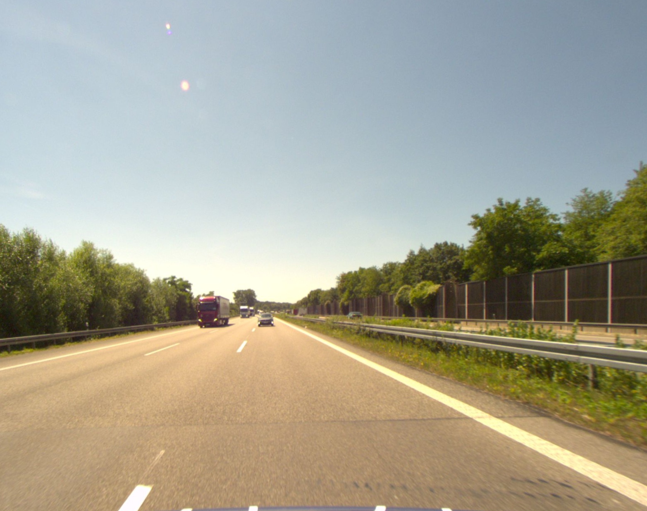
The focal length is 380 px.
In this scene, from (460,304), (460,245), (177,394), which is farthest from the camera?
(460,245)

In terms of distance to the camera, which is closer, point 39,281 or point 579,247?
point 39,281

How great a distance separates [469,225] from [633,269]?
1749 centimetres

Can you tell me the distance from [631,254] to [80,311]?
4585cm

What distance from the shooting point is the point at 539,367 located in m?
7.78

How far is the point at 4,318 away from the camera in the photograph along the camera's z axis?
18.9 meters

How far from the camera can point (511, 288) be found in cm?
4385

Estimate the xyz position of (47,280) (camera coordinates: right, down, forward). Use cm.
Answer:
(-1787, 141, 2159)

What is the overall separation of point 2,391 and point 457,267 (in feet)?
208

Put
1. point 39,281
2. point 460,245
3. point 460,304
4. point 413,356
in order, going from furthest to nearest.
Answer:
point 460,245 > point 460,304 > point 39,281 > point 413,356

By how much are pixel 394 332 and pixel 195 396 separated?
1033 centimetres

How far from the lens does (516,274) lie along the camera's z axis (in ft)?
143

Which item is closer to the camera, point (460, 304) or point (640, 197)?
point (640, 197)

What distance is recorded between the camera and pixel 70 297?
25.7m

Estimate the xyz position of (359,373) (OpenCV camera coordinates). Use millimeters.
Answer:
(844, 3044, 9584)

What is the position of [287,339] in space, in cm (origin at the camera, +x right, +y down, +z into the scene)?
(-229, 499, 2189)

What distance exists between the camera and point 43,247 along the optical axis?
2086 centimetres

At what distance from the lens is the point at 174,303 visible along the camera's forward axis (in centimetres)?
5993

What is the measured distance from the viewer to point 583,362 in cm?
681

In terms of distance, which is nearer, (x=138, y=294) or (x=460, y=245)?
(x=138, y=294)

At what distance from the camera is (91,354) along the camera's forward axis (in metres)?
15.0

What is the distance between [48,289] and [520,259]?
4312 centimetres

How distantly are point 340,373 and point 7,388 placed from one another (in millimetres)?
8415
